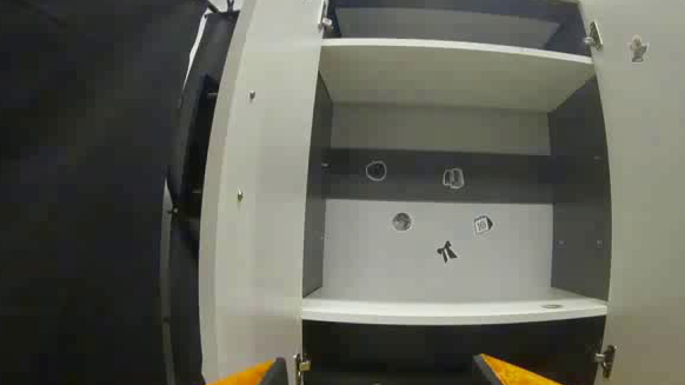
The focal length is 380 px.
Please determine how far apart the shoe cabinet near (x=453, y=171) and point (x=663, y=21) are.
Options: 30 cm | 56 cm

56 cm

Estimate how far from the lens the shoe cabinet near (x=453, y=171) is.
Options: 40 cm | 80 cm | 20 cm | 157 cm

80 cm

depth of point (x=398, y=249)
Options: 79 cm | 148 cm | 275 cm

79 cm

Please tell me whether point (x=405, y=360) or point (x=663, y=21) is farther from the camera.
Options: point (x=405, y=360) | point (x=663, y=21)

point (x=405, y=360)

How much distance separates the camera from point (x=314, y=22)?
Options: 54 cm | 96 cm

54 cm

